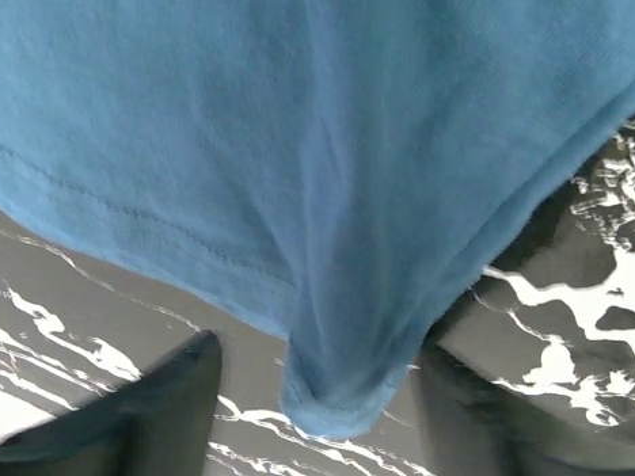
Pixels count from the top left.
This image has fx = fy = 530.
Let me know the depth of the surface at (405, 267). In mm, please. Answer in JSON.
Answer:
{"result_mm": 110}
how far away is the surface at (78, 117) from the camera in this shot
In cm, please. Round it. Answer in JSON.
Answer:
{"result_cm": 12}
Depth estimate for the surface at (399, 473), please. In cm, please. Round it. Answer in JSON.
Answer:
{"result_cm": 21}
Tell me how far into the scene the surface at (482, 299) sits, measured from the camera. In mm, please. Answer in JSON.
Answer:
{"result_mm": 128}
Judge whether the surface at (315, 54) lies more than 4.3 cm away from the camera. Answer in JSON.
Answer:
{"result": true}
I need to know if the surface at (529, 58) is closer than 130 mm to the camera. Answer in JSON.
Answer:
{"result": true}
